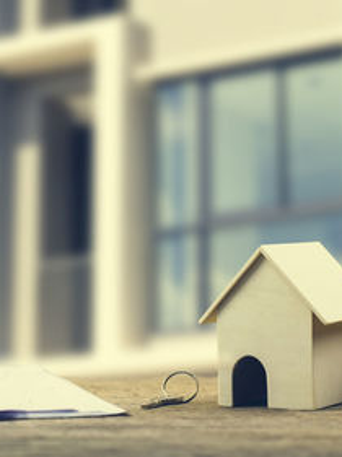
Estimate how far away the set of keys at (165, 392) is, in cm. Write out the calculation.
Edges: (140, 405), (197, 396)
Physical size ≈ 3.7 cm
Apparent size = √((197 − 140)² + (405 − 396)²) = 58 px
Focal length ≈ 1970 px
Depth = focal length × physical size ÷ apparent size = 1970 × 3.7 ÷ 58 = 125.7 cm
